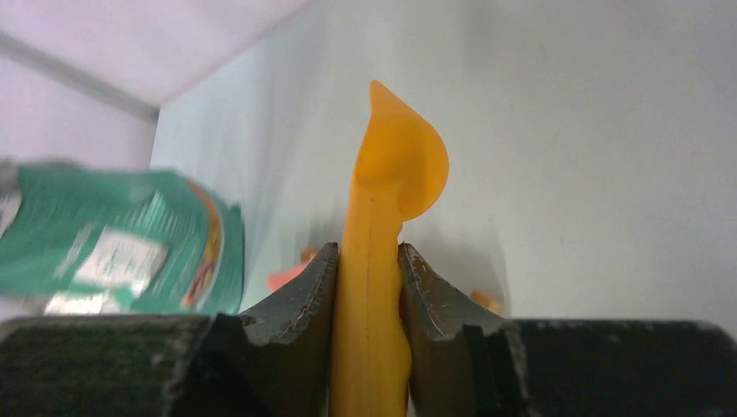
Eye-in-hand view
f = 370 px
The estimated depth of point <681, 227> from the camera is 12 in.
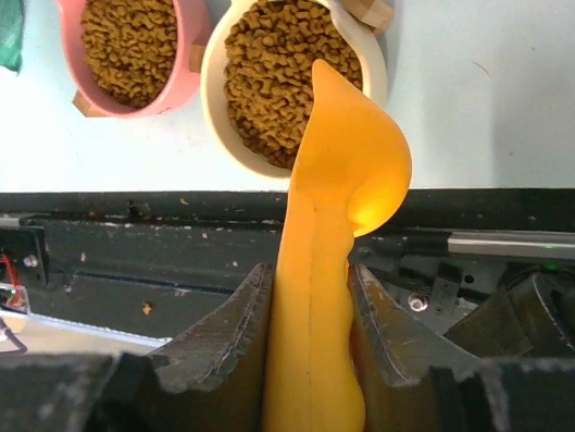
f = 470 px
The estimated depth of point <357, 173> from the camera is 7 in.
